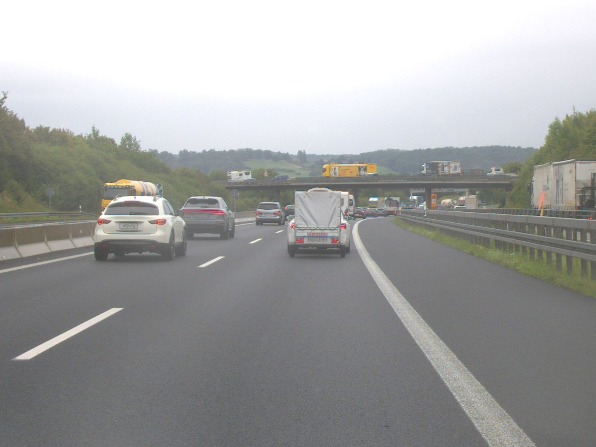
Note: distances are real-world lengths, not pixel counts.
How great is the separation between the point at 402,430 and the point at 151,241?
24.0 m

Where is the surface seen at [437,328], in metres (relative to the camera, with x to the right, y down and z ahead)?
(1.66, 1.25, 15.81)

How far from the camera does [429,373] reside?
1166 cm

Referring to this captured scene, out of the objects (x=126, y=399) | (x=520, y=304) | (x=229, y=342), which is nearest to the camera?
(x=126, y=399)

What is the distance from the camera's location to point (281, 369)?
12072 mm

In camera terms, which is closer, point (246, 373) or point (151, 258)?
point (246, 373)

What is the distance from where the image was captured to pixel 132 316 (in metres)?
17.1

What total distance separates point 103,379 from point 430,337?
4.83 meters

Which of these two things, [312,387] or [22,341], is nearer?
[312,387]

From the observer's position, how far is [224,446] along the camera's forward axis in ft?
27.0

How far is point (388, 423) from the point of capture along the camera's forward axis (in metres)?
9.03

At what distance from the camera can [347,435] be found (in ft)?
28.3

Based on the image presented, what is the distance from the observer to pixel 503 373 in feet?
38.6

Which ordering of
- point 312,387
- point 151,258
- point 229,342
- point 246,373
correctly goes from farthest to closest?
point 151,258
point 229,342
point 246,373
point 312,387

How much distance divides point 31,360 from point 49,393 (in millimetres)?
2173

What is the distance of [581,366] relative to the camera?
1242 centimetres

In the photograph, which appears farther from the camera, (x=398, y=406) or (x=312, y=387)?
(x=312, y=387)

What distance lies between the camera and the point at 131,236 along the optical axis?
3234 centimetres

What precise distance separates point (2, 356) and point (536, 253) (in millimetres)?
23901

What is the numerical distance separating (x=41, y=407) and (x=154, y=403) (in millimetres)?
837

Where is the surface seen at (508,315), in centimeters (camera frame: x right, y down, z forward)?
(278, 121, 1755)

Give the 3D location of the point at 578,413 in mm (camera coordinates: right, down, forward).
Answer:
(2025, 1362, 9576)

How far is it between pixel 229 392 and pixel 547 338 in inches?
208
